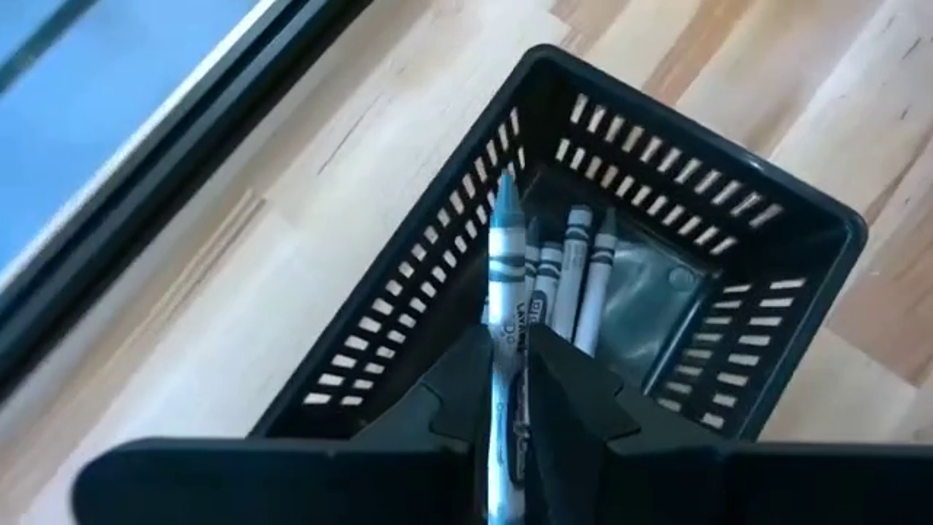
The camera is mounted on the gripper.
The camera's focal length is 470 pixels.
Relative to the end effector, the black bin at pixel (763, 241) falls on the right.
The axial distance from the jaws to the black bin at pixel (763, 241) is 5.3cm.
